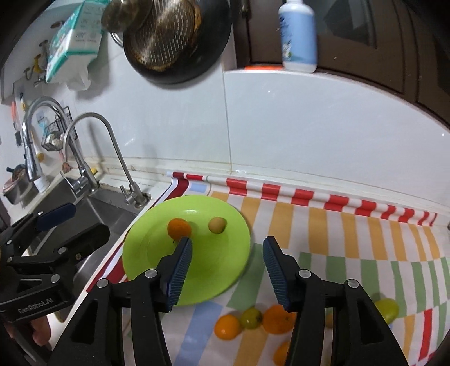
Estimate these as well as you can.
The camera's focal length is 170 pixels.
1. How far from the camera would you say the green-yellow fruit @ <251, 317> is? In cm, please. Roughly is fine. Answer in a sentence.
The camera sees the green-yellow fruit @ <251, 317> at a depth of 16 cm.
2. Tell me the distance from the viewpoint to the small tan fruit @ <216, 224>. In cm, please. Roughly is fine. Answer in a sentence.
Looking through the camera, the small tan fruit @ <216, 224> is about 28 cm away.
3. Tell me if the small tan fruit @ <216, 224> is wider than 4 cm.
no
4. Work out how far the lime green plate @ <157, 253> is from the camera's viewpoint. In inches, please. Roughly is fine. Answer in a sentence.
Seen from the camera, the lime green plate @ <157, 253> lies at a depth of 10 in.
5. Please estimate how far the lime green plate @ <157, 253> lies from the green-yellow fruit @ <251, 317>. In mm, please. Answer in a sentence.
distance from the lime green plate @ <157, 253> to the green-yellow fruit @ <251, 317> is roughly 183 mm
